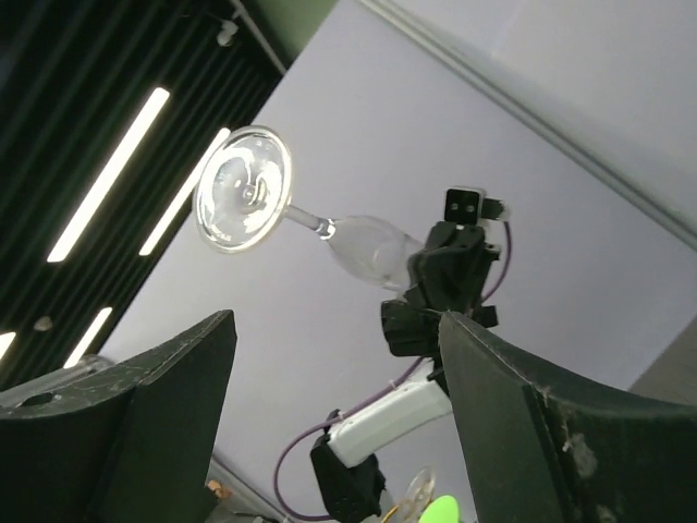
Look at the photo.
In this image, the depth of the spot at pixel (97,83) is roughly 198.1 cm.
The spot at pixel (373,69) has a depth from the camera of 89.4 cm.
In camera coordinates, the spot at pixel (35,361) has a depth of 301.0 cm.
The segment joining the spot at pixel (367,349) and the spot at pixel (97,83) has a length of 190.2 cm.
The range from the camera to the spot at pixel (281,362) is 96.2 cm.
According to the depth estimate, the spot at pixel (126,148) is 244.6 cm from the camera.
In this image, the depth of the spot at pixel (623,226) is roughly 84.9 cm.
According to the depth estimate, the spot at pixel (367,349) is 93.5 cm from the camera.
